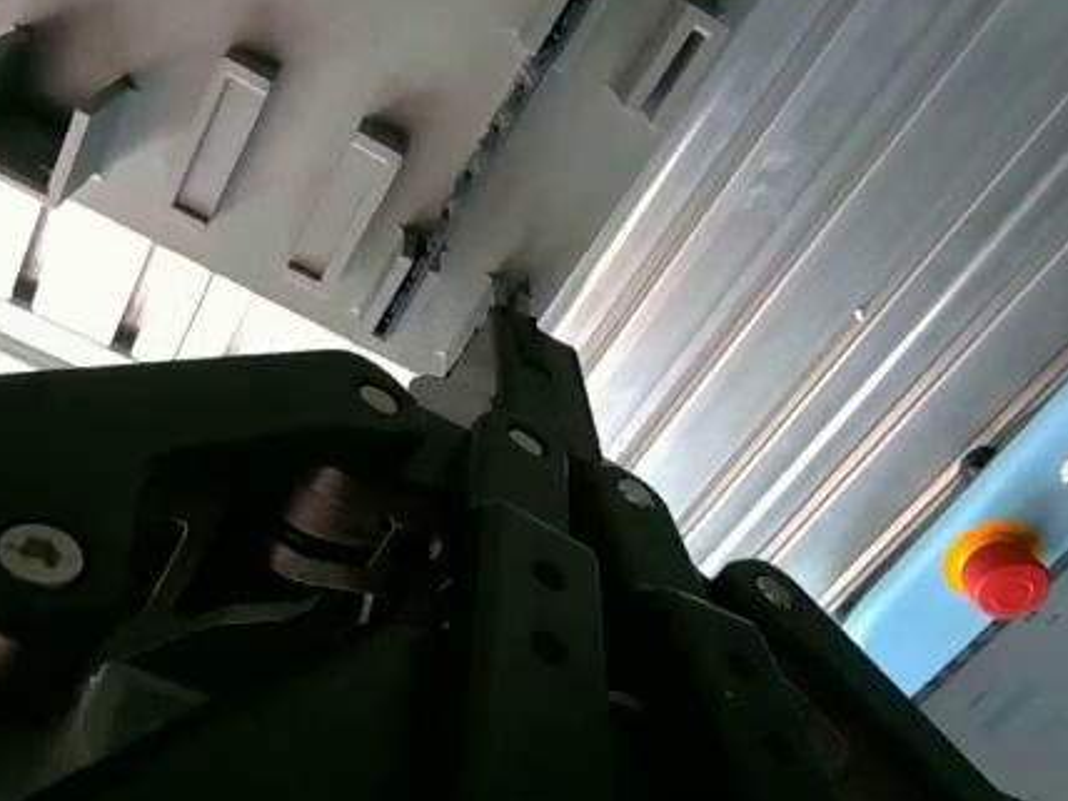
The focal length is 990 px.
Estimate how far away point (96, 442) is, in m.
0.091
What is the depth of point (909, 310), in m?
0.364
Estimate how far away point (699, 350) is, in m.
0.375
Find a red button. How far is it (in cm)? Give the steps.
Pixel: (1006, 577)
Opposite edges: (979, 549), (1032, 609)
Size in the image = √((1032 − 979)² + (609 − 549)²) = 80 px
Actual size ≈ 2.9 cm
Depth = focal length × actual size ÷ size in the image = 990 × 2.9 ÷ 80 = 35.9 cm
